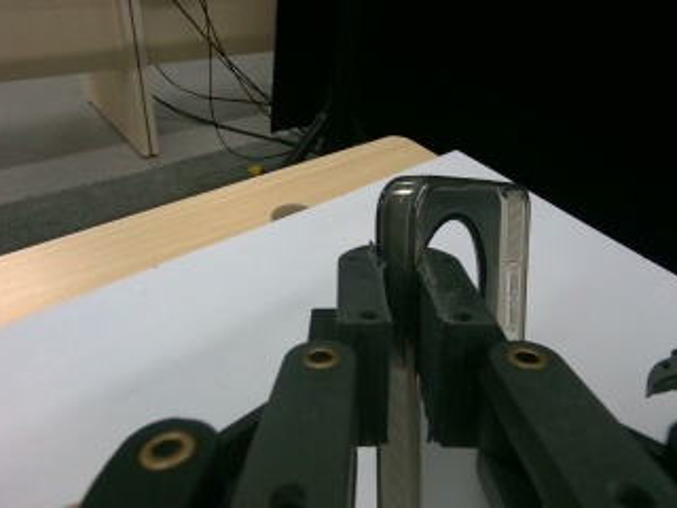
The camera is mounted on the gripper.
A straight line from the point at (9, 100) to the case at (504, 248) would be 232 centimeters long.
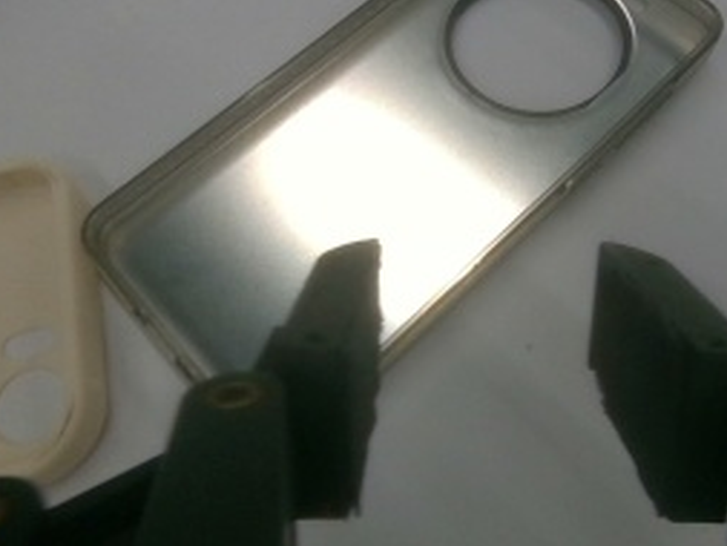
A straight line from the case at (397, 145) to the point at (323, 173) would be 2 centimeters long.
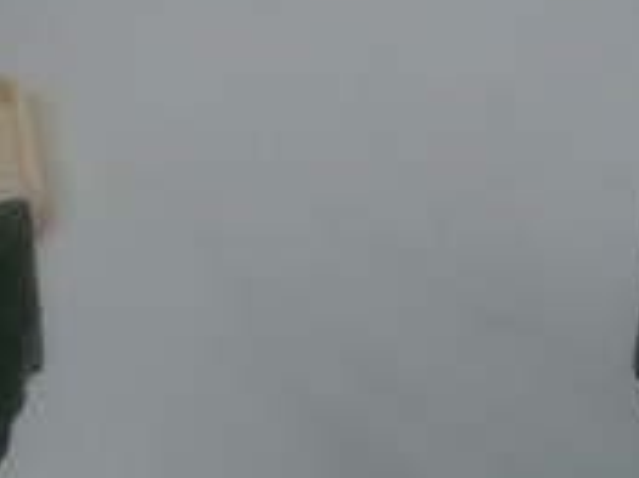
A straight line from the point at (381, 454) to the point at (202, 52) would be 18 centimeters long.
